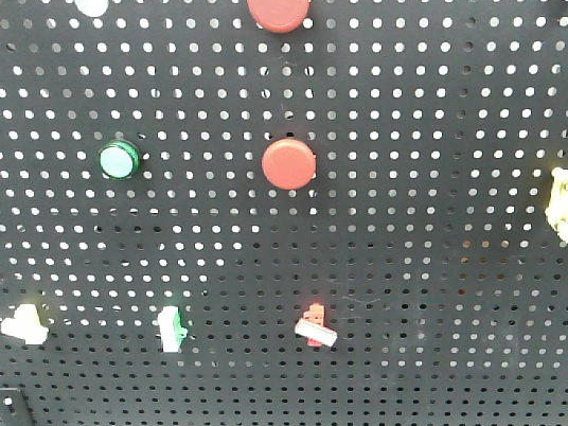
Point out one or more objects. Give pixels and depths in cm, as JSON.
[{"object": "green round push button", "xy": [119, 159], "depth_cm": 38.6}, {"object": "black perforated pegboard panel", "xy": [242, 212], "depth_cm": 41.7}]
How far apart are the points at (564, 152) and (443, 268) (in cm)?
13.2
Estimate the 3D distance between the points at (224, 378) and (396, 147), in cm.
27.6
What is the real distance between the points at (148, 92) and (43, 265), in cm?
18.4
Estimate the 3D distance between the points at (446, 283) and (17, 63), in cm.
36.7
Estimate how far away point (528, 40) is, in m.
0.361
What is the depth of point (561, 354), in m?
0.478
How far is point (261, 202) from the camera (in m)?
0.414
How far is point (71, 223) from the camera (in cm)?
42.4
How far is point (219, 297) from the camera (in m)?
0.453
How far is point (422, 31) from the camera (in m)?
0.359
